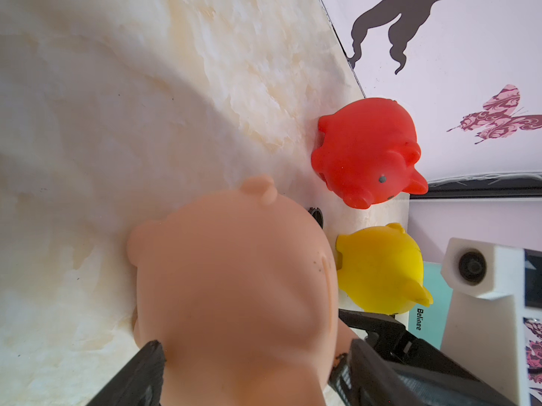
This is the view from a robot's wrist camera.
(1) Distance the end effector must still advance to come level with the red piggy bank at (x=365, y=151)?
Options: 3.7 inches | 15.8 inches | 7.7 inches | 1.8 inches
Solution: 7.7 inches
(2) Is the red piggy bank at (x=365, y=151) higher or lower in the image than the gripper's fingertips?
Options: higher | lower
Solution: higher
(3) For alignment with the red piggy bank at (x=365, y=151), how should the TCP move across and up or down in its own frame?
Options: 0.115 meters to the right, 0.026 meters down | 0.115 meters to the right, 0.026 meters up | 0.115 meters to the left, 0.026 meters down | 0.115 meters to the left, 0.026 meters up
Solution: 0.115 meters to the right, 0.026 meters up
